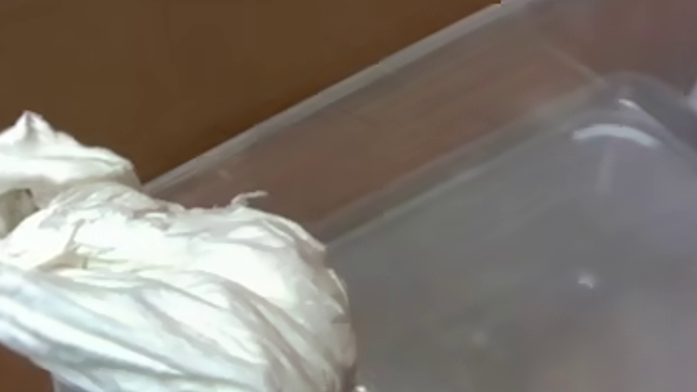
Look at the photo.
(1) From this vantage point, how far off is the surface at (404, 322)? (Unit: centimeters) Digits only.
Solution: 31.0
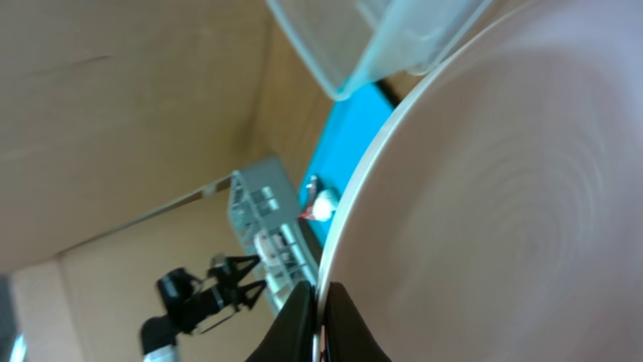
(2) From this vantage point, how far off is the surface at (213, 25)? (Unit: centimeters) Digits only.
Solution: 50.2
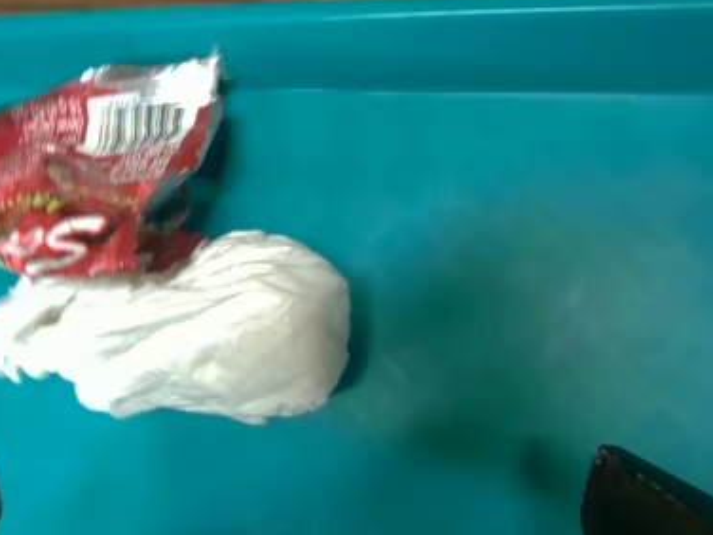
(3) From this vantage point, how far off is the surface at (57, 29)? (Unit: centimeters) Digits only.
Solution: 15.4
